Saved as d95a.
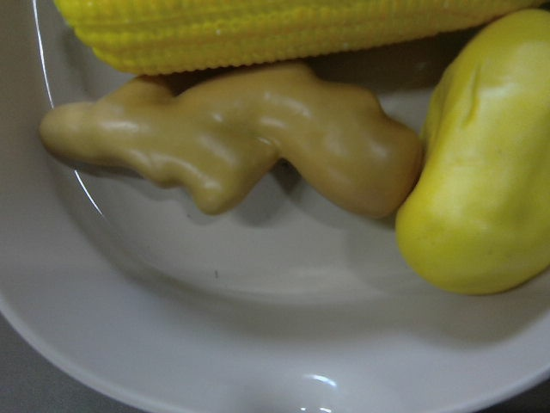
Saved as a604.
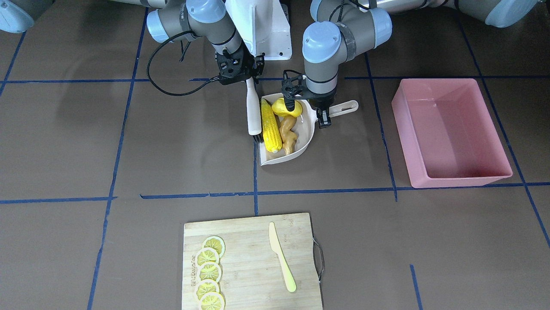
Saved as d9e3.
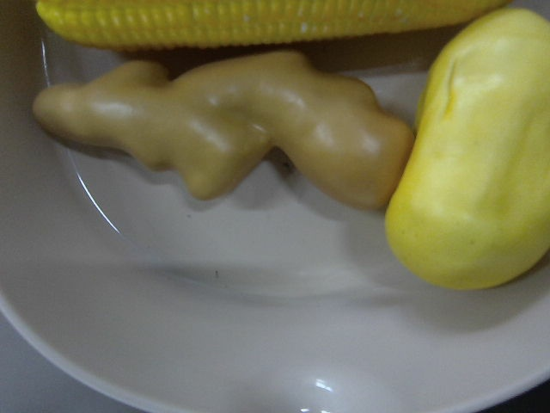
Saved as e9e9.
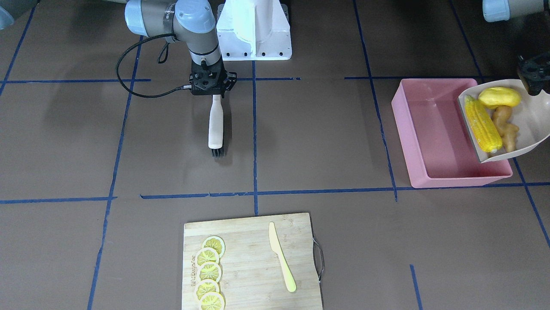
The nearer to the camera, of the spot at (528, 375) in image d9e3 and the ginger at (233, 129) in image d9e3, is the spot at (528, 375) in image d9e3.
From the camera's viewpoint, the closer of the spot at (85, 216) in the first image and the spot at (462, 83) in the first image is the spot at (462, 83) in the first image.
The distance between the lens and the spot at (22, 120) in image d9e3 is 5.7 inches.
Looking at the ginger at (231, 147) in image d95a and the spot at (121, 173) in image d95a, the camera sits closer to the ginger at (231, 147) in image d95a.
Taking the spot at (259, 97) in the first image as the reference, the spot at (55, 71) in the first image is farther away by 1.2 inches.
